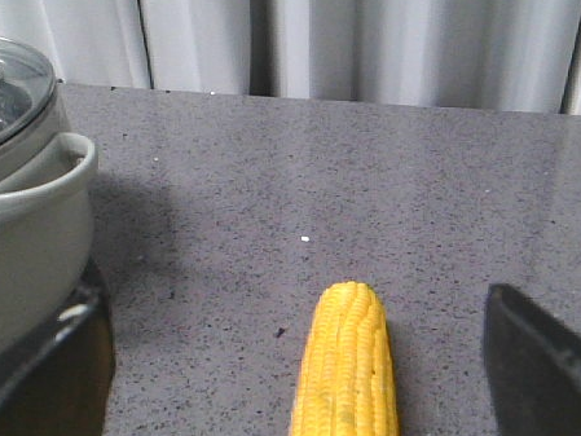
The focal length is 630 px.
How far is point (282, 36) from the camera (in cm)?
68.9
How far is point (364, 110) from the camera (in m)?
0.673
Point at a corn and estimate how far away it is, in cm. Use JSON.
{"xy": [344, 421], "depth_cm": 28.0}
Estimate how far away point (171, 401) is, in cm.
34.9
